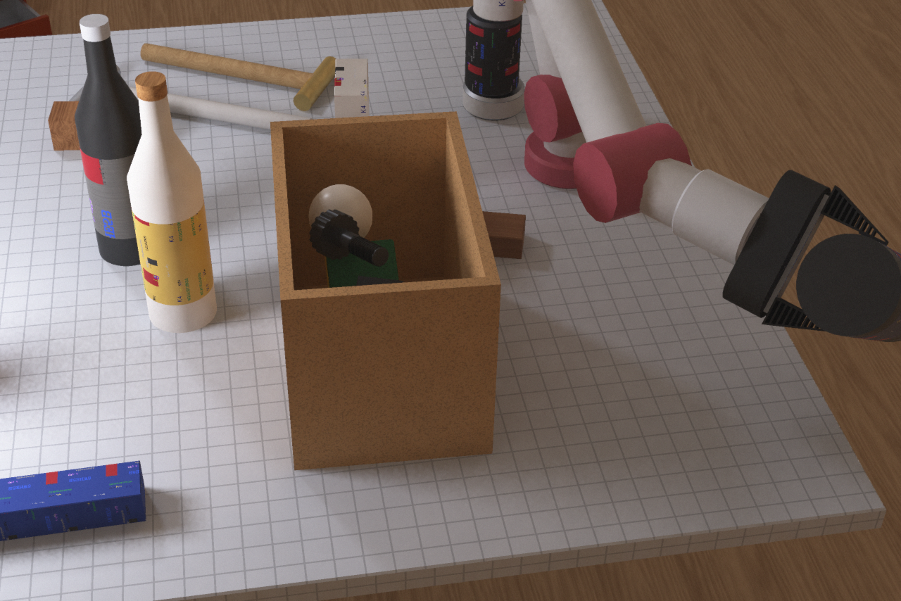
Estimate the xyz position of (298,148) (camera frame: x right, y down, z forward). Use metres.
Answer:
(-0.163, -0.163, 1.464)

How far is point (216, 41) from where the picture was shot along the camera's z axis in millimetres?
2034

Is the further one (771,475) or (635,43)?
(635,43)

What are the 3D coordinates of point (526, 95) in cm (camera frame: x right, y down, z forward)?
(9.6, -26.0, 173.7)

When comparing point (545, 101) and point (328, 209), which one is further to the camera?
point (545, 101)

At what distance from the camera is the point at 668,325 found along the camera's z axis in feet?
5.073

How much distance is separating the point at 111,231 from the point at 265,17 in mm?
1944

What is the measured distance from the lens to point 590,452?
1.390 meters

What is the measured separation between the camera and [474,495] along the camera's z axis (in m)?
1.343

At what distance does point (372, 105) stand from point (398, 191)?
0.414 meters

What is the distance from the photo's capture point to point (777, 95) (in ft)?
10.406

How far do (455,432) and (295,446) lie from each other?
15.8 cm

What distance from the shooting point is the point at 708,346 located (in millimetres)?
1519

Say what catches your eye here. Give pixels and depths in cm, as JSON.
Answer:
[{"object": "hammer", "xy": [248, 71], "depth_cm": 192.9}, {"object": "can", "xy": [492, 55], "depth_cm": 181.1}]

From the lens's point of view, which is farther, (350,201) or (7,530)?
(350,201)

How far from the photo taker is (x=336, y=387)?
130.1cm

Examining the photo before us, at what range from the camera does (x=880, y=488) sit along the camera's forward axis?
2.221 metres

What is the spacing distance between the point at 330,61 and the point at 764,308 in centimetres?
83.8
